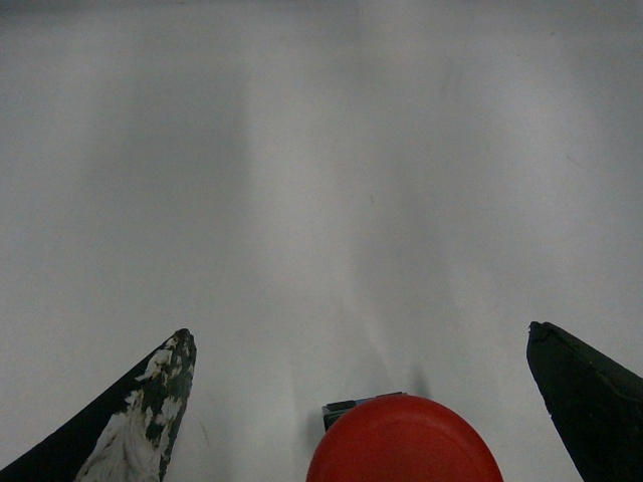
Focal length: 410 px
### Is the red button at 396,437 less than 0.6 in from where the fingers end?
no

